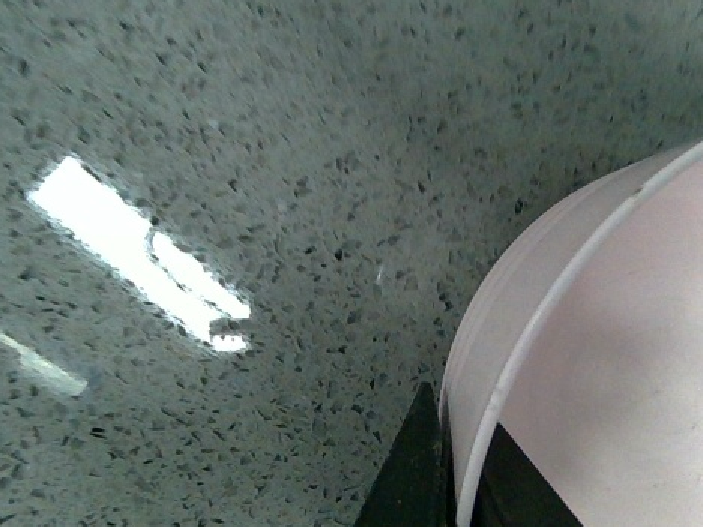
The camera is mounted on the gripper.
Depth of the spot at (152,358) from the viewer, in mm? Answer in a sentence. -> The depth at the spot at (152,358) is 125 millimeters.
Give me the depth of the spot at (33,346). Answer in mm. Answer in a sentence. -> The spot at (33,346) has a depth from the camera of 122 millimeters.
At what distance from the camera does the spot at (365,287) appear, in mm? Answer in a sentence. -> Looking through the camera, the spot at (365,287) is about 126 millimeters away.
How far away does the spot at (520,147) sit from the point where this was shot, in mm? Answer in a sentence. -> Measured from the camera, the spot at (520,147) is 125 millimeters away.
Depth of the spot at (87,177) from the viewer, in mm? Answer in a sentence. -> The z-distance from the camera to the spot at (87,177) is 119 millimeters.
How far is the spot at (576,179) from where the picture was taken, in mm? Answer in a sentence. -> The spot at (576,179) appears at a camera distance of 127 millimeters.
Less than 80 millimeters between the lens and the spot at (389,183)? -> No.
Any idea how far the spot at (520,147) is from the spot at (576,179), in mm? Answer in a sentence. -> From the spot at (520,147) to the spot at (576,179) it is 14 millimeters.
